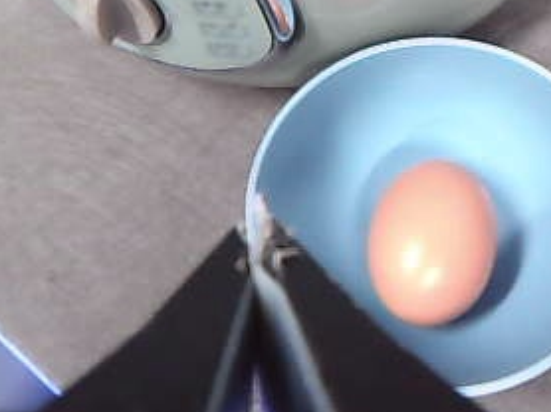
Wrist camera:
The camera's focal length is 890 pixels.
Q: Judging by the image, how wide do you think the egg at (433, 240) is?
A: around 4.3 centimetres
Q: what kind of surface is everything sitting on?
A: it's a plain greyish-brown surface, like a table or countertop.
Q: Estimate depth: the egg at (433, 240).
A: around 29.6 centimetres
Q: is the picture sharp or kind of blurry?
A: a bit blurry and soft
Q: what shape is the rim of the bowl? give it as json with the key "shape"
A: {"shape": "round"}
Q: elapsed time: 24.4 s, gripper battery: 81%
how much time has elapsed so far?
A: 24.4 seconds have elapsed.
